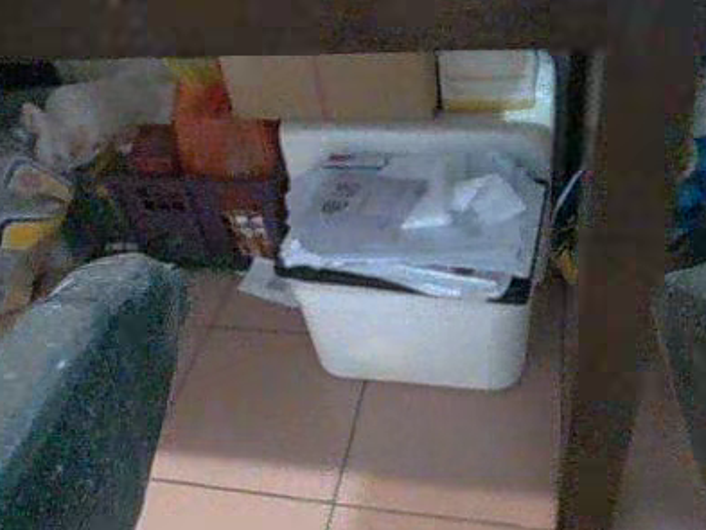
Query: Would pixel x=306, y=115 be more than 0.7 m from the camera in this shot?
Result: Yes
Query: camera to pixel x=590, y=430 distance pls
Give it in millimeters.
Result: 705 mm
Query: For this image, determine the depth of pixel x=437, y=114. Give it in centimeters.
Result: 101.0 cm
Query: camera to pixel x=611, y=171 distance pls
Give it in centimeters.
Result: 48.8 cm
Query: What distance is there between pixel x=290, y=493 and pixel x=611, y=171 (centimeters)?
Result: 62.8 cm
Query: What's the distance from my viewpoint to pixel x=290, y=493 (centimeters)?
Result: 94.0 cm
